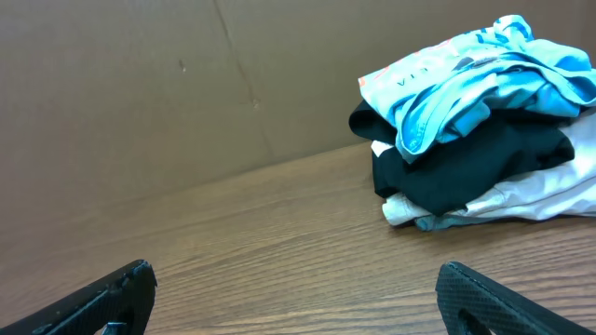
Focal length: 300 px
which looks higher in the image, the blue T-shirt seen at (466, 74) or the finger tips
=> The blue T-shirt seen at (466, 74).
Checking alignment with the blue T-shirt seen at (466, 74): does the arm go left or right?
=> Right.
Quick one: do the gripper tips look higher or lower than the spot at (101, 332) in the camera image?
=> Higher.
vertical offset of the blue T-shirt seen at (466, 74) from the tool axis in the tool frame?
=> Up by 2.9 cm.
